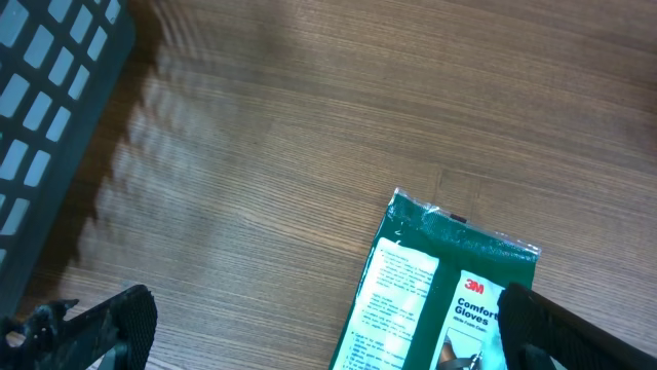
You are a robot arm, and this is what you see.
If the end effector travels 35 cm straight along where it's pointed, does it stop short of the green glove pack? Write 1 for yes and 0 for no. 0
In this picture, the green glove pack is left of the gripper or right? right
